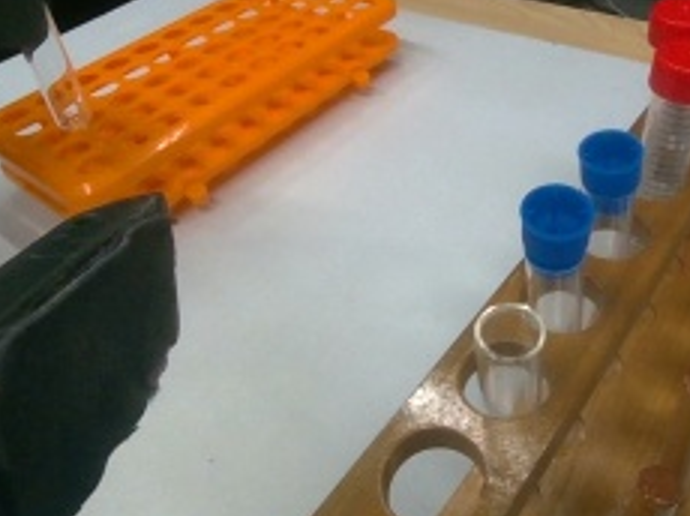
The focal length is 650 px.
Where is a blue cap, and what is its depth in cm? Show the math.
Pixel: (556, 208)
Edge pixels: (556, 184), (556, 271)
Size in the image = 271 - 184 = 87 px
Physical size ≈ 2.0 cm
Depth = focal length × physical size / size in the image = 650 × 2.0 / 87 = 14.9 cm
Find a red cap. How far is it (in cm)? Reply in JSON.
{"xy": [688, 79], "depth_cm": 17.6}
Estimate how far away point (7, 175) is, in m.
0.37
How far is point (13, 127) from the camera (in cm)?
35.9
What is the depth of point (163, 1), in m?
0.61
